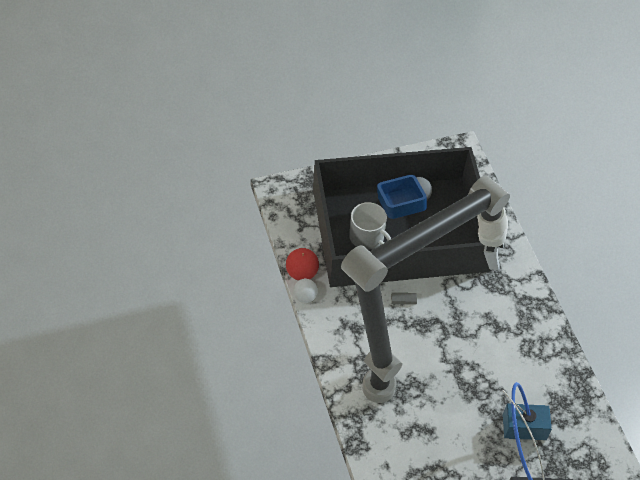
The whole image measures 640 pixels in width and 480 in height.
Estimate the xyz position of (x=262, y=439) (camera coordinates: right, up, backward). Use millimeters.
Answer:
(-167, -578, -3235)

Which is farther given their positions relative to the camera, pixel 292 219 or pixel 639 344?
pixel 639 344

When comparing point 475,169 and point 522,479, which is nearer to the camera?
point 522,479

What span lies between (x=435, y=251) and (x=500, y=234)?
0.288 m

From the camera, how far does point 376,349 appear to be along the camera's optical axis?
2.315 meters

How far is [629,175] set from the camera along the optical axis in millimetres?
3855

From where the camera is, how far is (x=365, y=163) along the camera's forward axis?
110.00 inches

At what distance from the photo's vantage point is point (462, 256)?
8.756ft

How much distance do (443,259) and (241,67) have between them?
1.664 meters

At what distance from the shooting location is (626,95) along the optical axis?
4.069 metres

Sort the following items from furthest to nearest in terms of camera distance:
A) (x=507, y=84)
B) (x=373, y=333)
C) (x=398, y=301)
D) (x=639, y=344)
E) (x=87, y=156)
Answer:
(x=507, y=84) → (x=87, y=156) → (x=639, y=344) → (x=398, y=301) → (x=373, y=333)

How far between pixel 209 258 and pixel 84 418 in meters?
0.660

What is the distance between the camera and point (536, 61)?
13.614 ft

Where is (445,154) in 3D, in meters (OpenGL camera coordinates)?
(0.316, 0.215, -2.810)

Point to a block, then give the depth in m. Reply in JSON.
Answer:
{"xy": [404, 298], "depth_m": 2.673}

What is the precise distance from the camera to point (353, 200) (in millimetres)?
2849

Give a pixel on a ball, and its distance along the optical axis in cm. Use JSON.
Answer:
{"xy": [305, 290], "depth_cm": 262.7}

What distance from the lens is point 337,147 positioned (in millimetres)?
3874

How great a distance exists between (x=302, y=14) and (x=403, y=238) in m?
2.345
